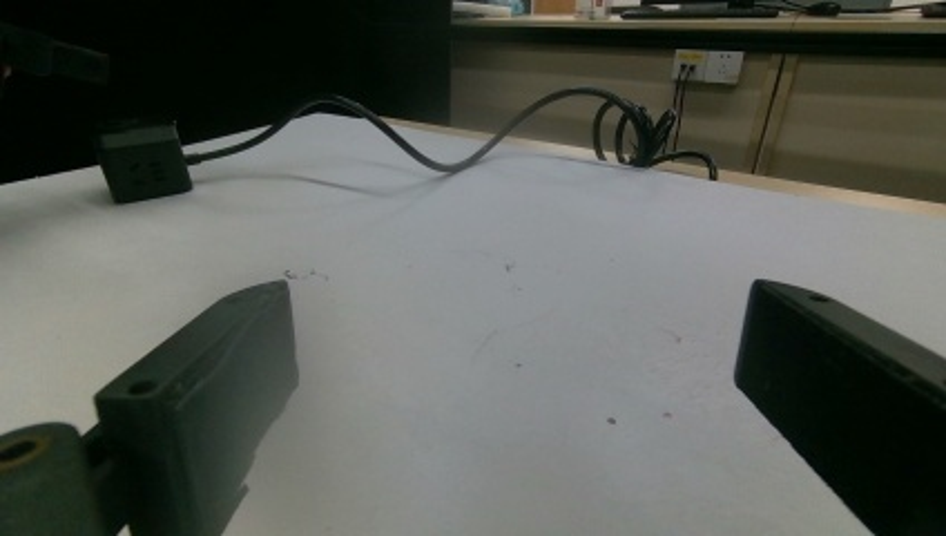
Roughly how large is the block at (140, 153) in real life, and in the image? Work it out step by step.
Actual size ≈ 5.7 cm
Edge pixels: (135, 124), (149, 196)
Size in pixels = √((149 − 135)² + (196 − 124)²) = 73 px
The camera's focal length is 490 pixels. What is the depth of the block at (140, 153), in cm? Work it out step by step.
Depth = focal length × actual size ÷ size in pixels = 490 × 5.7 ÷ 73 = 38.3 cm
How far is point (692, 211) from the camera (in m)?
0.354
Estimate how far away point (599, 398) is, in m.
0.193
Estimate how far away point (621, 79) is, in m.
1.452
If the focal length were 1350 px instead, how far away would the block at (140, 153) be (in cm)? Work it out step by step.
Depth = focal length × actual size ÷ size in pixels = 1350 × 5.7 ÷ 73 = 105.4 cm
